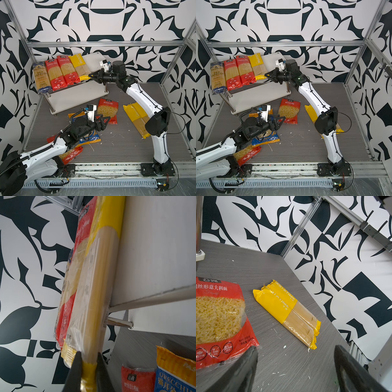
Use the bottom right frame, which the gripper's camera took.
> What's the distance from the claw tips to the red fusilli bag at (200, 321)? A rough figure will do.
24 centimetres
